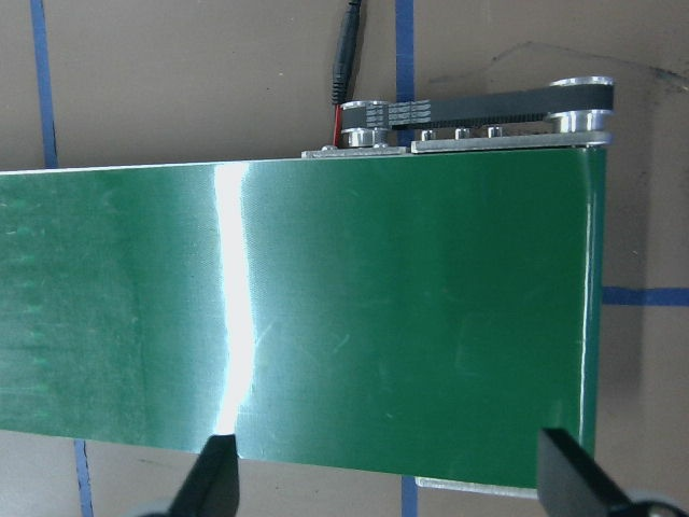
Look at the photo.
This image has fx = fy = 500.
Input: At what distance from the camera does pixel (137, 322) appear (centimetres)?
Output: Around 26.2 cm.
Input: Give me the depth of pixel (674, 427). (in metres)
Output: Its depth is about 0.271 m.
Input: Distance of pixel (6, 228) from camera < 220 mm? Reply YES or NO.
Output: NO
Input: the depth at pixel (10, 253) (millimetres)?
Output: Close to 275 mm.
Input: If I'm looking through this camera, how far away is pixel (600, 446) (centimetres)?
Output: Somewhere near 28.2 cm.
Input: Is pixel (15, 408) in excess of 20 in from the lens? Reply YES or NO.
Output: NO
